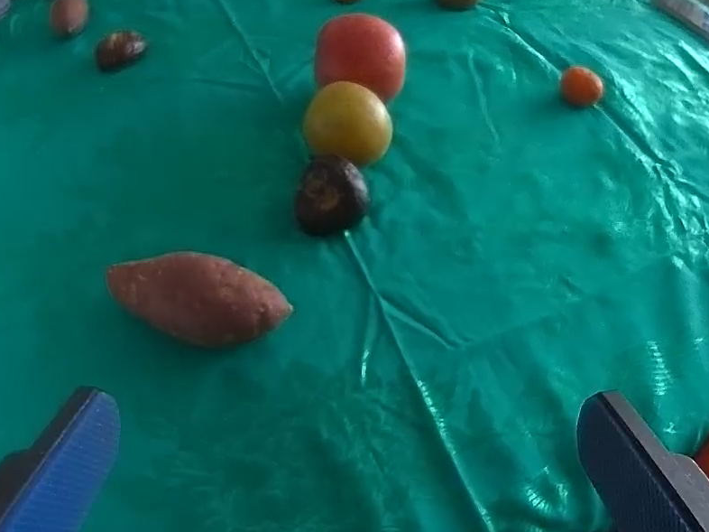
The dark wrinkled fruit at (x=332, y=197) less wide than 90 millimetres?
yes
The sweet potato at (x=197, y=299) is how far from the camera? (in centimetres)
23.3 centimetres
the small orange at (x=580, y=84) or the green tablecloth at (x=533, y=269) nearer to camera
the green tablecloth
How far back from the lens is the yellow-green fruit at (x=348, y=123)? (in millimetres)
311 millimetres
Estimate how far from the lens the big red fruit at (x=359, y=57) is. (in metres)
0.339 metres
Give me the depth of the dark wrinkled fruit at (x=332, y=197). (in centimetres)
29.2 centimetres
